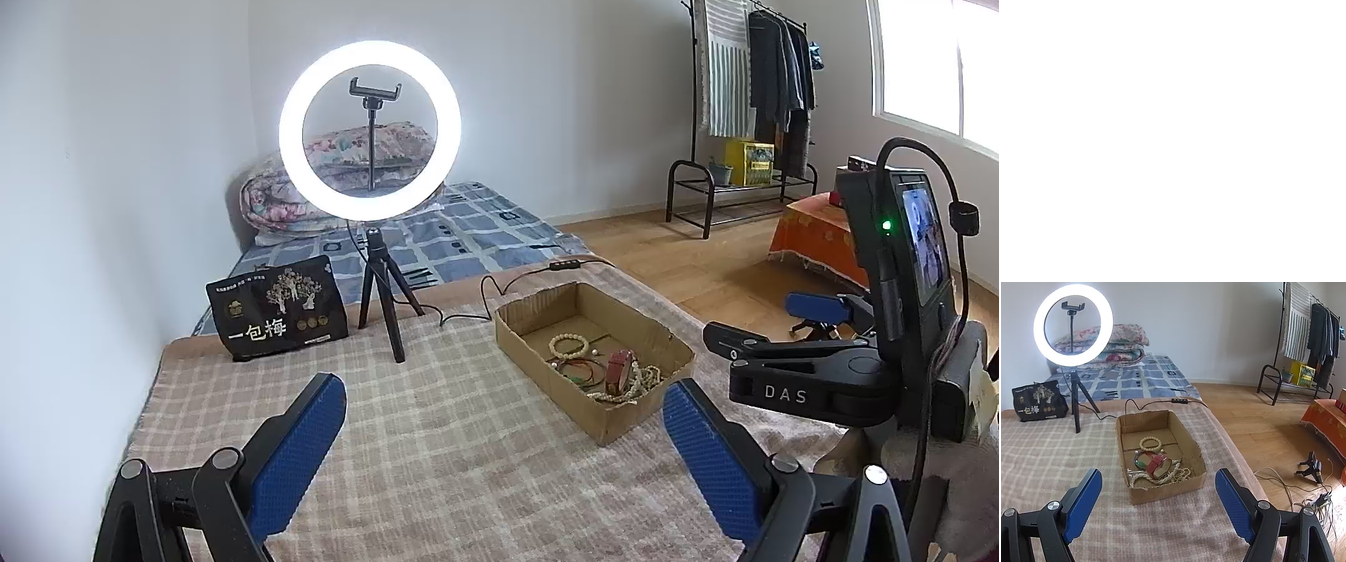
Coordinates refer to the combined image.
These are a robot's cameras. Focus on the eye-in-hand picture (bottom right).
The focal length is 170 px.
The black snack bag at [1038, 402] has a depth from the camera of 49.7 cm.
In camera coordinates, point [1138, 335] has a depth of 105.4 cm.
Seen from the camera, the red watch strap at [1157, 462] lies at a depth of 34.0 cm.
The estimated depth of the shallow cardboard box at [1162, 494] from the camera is 31.3 cm.
